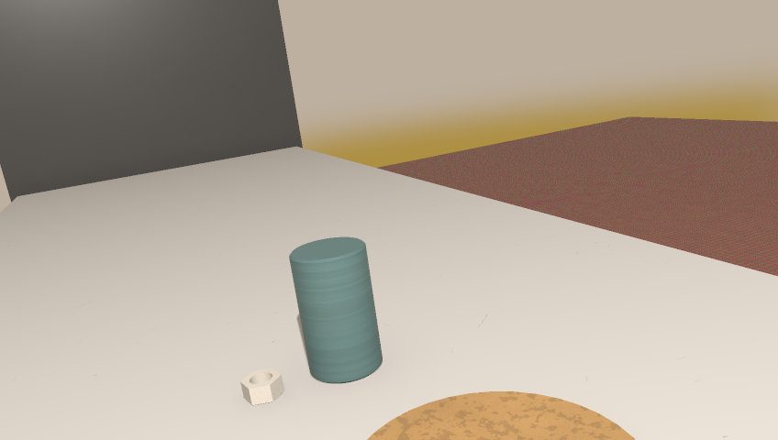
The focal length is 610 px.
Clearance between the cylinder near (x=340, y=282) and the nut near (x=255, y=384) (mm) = 15 mm
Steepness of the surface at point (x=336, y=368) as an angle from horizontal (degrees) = 90°
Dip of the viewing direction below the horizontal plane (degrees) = 14°
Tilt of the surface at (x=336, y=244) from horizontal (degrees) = 0°
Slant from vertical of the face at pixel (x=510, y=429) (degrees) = 90°
